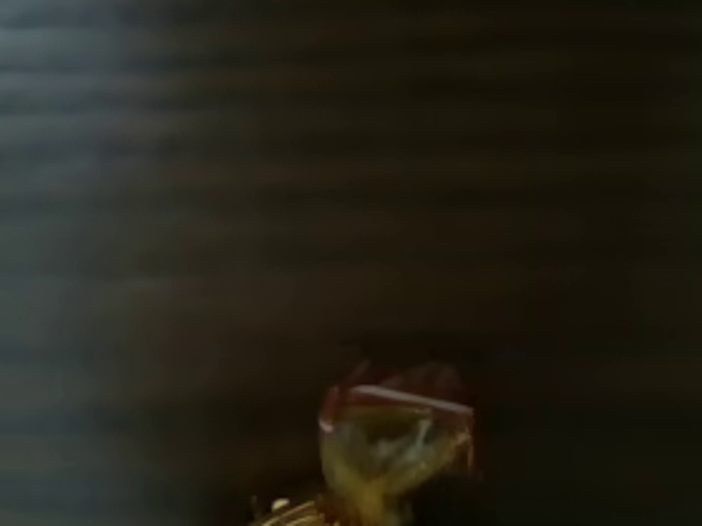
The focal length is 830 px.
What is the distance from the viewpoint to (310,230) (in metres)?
0.08

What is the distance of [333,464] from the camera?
0.08m

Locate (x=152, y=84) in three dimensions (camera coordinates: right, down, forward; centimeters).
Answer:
(-1.8, -1.6, 7.5)

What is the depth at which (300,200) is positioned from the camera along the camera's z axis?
0.08 meters

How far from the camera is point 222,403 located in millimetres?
85

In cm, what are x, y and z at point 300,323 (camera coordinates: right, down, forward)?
(-0.5, 0.6, 8.3)

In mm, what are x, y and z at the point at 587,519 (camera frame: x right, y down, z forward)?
(26, 29, 91)

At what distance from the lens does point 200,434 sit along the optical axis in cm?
8.6

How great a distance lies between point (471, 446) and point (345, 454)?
0.042 ft

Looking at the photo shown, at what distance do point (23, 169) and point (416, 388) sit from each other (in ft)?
0.14

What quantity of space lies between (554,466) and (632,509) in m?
0.01

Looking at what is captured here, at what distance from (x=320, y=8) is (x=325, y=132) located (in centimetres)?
1.1

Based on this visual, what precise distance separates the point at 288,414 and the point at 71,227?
0.03 metres

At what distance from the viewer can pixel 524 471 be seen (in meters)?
0.09

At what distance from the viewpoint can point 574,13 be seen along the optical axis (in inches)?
2.93

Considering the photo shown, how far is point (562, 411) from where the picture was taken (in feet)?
0.28

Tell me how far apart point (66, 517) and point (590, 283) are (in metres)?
0.06

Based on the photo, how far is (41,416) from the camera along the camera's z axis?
85 mm
